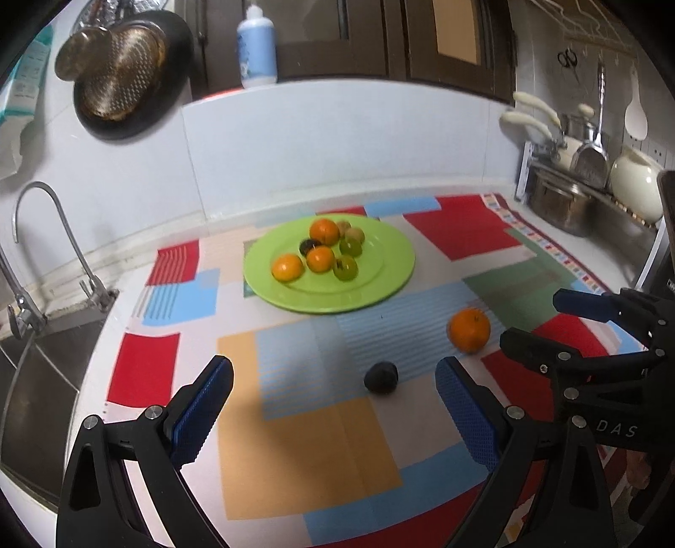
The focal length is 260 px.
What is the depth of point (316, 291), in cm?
29.3
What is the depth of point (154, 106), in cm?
23.9
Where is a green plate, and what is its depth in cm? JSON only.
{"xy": [385, 263], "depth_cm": 32.3}
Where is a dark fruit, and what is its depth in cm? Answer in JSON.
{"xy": [380, 379], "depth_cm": 18.6}
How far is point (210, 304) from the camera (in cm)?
29.6
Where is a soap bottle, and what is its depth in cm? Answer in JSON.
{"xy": [258, 69], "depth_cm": 28.1}
